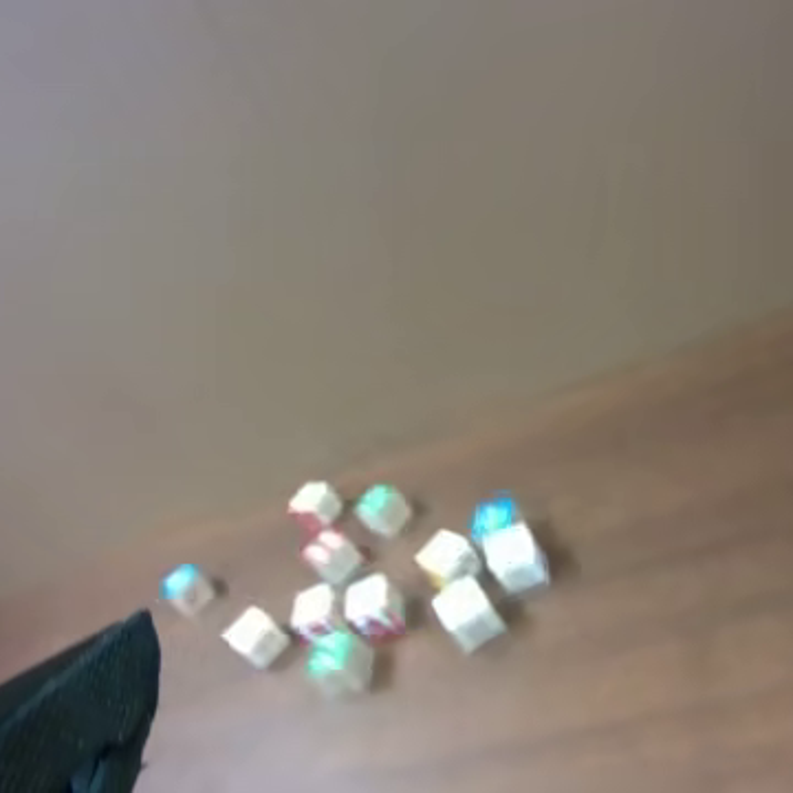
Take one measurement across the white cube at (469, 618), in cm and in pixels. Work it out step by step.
Real size ≈ 4.4 cm
Edge pixels: (447, 585), (485, 641)
Apparent size = √((485 − 447)² + (641 − 585)²) = 68 px
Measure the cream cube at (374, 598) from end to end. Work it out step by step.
Real size ≈ 4.5 cm
Edge pixels: (374, 573), (374, 639)
Apparent size = 639 − 573 = 66 px
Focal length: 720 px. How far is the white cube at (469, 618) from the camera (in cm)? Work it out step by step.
Depth = focal length × real size / apparent size = 720 × 4.4 / 68 = 46.6 cm
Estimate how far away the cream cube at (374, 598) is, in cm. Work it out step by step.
Depth = focal length × real size / apparent size = 720 × 4.5 / 66 = 49.1 cm
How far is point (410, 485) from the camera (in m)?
0.651
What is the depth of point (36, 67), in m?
0.528
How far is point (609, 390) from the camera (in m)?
0.628
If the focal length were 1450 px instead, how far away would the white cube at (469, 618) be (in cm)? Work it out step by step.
Depth = focal length × real size / apparent size = 1450 × 4.4 / 68 = 93.8 cm
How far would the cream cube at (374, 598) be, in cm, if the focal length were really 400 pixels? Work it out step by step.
Depth = focal length × real size / apparent size = 400 × 4.5 / 66 = 27.3 cm
